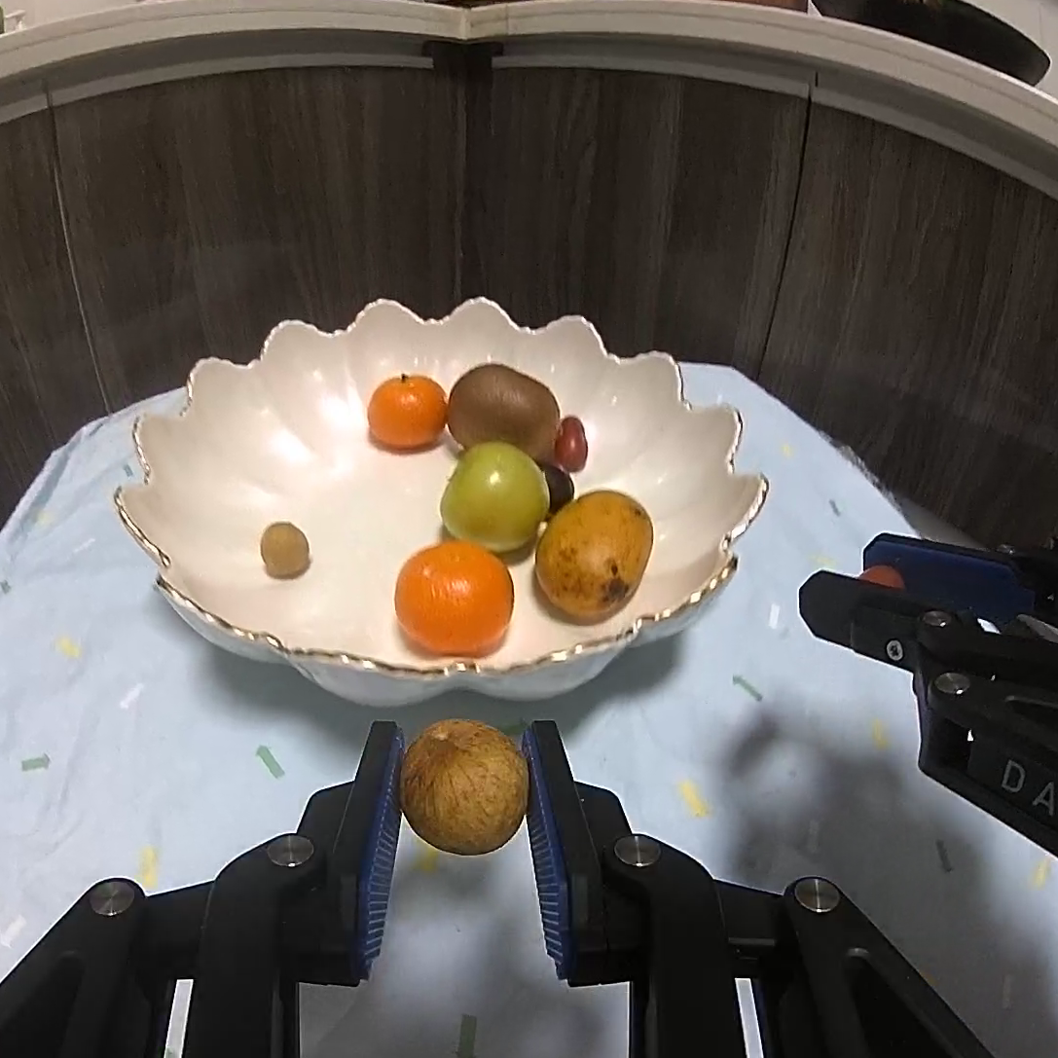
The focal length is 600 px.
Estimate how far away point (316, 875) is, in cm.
7.2
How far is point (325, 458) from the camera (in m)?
0.327
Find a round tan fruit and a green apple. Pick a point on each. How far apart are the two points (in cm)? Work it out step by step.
Round tan fruit: at (596, 546), depth ≈ 22.5 cm
Green apple: at (493, 498), depth ≈ 24.7 cm
Difference in the image plane ≈ 4.4 cm
Depth difference = 24.7 − 22.5 = 2.2 cm
Straight-line distance = √(difference in the image plane² + depth difference²) = √(4.4² + 2.2²) = 4.9 cm
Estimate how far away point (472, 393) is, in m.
0.299
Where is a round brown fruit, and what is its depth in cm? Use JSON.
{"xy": [466, 775], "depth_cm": 10.2}
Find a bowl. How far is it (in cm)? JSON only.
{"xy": [266, 441], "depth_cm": 31.1}
